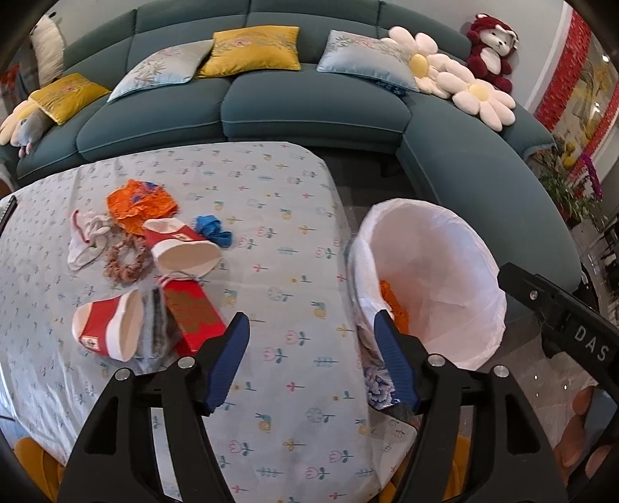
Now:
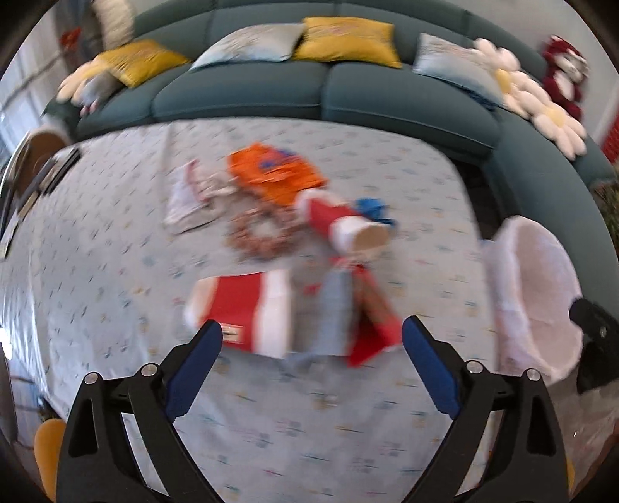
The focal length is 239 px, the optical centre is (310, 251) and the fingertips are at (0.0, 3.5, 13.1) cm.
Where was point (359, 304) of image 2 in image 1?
[166, 315]
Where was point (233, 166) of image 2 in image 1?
[110, 206]
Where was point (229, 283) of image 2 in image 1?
[97, 306]
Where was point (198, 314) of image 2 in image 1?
[77, 332]
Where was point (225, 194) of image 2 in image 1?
[102, 233]
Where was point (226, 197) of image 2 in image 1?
[104, 235]
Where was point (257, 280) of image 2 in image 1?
[113, 302]
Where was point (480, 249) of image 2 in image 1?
[338, 244]
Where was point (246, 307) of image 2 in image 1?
[103, 323]
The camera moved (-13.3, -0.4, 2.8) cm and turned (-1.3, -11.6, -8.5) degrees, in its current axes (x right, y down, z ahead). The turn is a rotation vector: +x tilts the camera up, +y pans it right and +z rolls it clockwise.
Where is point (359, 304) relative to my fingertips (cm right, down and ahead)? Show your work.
Match in image 1: (166, 315)
Lens distortion: too large to triangulate
Estimated depth ≈ 17.5 cm
Right of the camera ≈ 3.7 cm
Down from the camera ≈ 4.0 cm
Offset = (right, down, depth) - fingertips = (3.7, 4.0, 17.5) - (0.0, 3.5, 13.1) = (3.7, 0.5, 4.4) cm
Between the fingers? no
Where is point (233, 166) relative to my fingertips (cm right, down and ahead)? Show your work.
Match in image 1: (110, 206)
Lens distortion: too large to triangulate
Estimated depth ≈ 29.2 cm
Right of the camera ≈ -10.2 cm
Down from the camera ≈ -11.2 cm
Offset = (right, down, depth) - fingertips = (-10.2, -11.2, 29.2) - (0.0, 3.5, 13.1) = (-10.2, -14.7, 16.1) cm
Between the fingers? no
